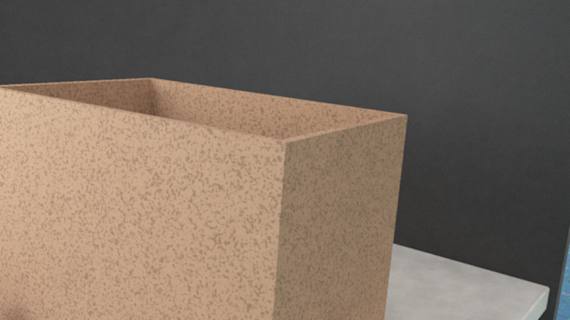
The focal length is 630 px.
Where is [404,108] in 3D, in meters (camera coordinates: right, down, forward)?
(0.160, -0.069, 0.842)

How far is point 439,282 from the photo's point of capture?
0.753 m

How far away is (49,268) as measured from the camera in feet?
1.692

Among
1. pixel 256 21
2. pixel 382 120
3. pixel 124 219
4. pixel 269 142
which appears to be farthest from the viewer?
pixel 256 21

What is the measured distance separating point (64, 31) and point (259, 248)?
3.249ft

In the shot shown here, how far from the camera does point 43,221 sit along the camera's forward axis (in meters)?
0.511

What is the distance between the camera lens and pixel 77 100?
0.606 m

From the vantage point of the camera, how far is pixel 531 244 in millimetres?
769

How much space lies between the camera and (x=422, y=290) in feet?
2.384

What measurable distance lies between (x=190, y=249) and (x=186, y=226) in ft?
0.052

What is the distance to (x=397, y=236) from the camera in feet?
2.868

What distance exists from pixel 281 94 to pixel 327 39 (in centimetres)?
11.4

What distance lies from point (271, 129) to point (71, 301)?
23.9cm

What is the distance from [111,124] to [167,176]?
6.2 cm

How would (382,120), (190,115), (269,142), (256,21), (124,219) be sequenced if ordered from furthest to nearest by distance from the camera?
1. (256,21)
2. (190,115)
3. (382,120)
4. (124,219)
5. (269,142)

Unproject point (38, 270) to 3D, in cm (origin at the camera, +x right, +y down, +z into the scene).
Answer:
(-20.5, 9.2, 52.4)

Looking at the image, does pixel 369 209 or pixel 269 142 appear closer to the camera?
pixel 269 142

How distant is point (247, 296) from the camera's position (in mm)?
409

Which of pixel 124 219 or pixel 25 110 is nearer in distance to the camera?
pixel 124 219

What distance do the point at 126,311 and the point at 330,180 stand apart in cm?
18.4

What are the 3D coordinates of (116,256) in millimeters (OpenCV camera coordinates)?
(-126, 72, 471)

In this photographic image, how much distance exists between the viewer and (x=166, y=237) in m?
0.440

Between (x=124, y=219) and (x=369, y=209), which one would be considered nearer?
(x=124, y=219)
